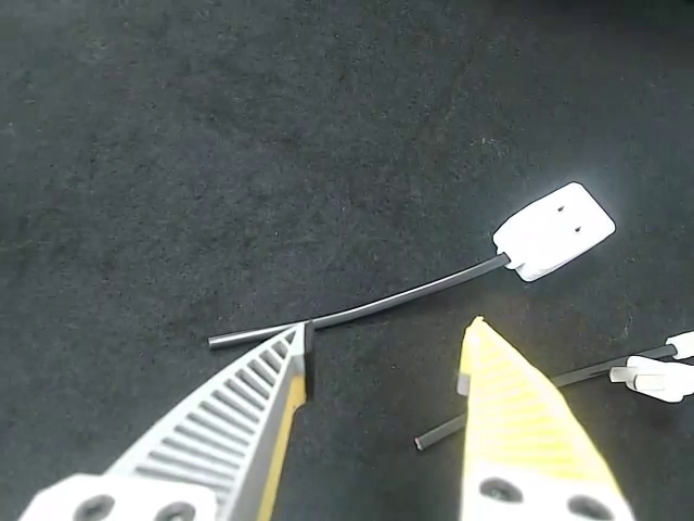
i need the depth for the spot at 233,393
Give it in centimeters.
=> Depth: 9.7 centimeters.
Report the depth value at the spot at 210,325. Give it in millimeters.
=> It's 194 millimeters away.
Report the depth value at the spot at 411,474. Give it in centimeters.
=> Around 18.2 centimeters.
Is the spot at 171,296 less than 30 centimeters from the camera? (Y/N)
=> Y.
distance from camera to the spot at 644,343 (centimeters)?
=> Depth: 22.2 centimeters.
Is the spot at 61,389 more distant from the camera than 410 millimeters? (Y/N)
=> N.
